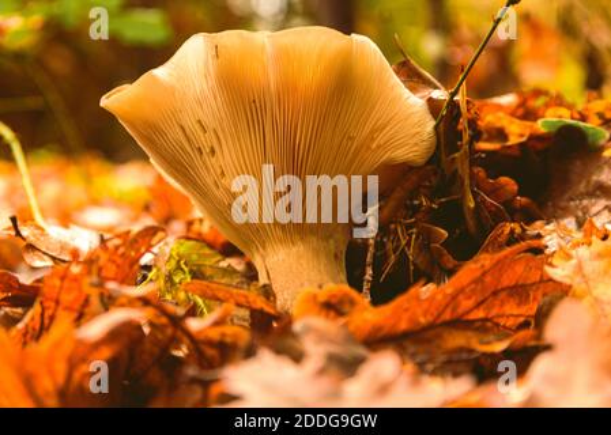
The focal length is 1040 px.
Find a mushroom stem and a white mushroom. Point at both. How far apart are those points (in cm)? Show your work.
Mushroom stem: at (302, 267), depth ≈ 37.5 cm
White mushroom: at (275, 128), depth ≈ 36.6 cm
Gap across the image ≈ 5.0 cm
Depth gap = 37.5 - 36.6 = 0.9 cm
Total distance = √(gap across the image² + depth gap²) = √(5.0² + 0.9²) = 5.1 cm
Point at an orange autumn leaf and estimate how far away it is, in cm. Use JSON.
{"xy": [467, 298], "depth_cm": 31.1}
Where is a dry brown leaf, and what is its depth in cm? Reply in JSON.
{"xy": [335, 382], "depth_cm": 27.3}
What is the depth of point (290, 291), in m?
0.37
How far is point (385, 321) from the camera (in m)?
0.30
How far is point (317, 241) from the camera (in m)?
0.38
